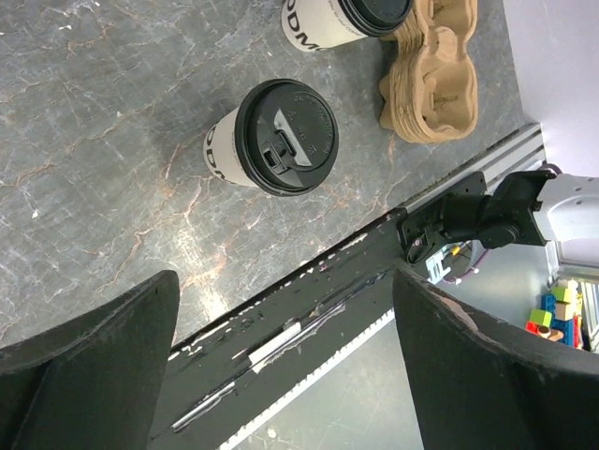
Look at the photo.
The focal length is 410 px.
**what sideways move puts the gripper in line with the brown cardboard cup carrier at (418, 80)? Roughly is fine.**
Approximately 14 cm to the right.

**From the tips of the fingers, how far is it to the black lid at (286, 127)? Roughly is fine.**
About 18 cm.

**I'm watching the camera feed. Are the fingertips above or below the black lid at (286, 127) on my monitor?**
In the photo, the fingertips are below the black lid at (286, 127).

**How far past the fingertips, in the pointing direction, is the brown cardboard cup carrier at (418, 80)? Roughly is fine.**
Approximately 31 cm.

